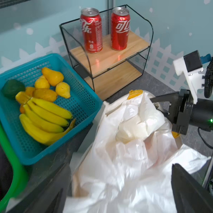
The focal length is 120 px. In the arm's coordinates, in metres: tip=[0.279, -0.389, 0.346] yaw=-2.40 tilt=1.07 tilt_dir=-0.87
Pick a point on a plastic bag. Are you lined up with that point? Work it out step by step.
Plastic bag: pixel (124, 166)
Where the gripper would land if it went straight down: (113, 181)
Offset right in the picture ≈ 0.016 m
Offset up in the picture ≈ 0.018 m
Picture right, in the arm's axes = (cos(yaw), sin(yaw)) = (cos(-2.40), sin(-2.40)) = (-0.737, -0.675)
Picture up, in the arm's axes = (-sin(yaw), cos(yaw)) = (0.675, -0.737)
Move = offset right · picture right + offset up · picture up = 0.016 · (-0.737, -0.675) + 0.018 · (0.675, -0.737) = (0.000, -0.024) m
Target = tip + move = (0.279, -0.389) + (0.000, -0.024) = (0.279, -0.413) m
Length of the move = √(0.000² + (-0.024)²) = 0.024 m
Lined up (within 0.02 m)? 0.024 ≥ 0.02, so no
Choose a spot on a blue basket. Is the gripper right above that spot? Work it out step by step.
Blue basket: pixel (87, 103)
Where the gripper would land if it went straight down: (113, 181)
Offset right in the picture ≈ -0.100 m
Offset up in the picture ≈ 0.257 m
Picture right, in the arm's axes = (cos(yaw), sin(yaw)) = (cos(-2.40), sin(-2.40)) = (-0.737, -0.675)
Picture up, in the arm's axes = (-sin(yaw), cos(yaw)) = (0.675, -0.737)
Move = offset right · picture right + offset up · picture up = -0.100 · (-0.737, -0.675) + 0.257 · (0.675, -0.737) = (0.247, -0.122) m
Target = tip + move = (0.279, -0.389) + (0.247, -0.122) = (0.526, -0.511) m
Length of the move = √(0.247² + (-0.122)²) = 0.275 m
Lined up (within 0.02 m)? 0.275 ≥ 0.02, so no
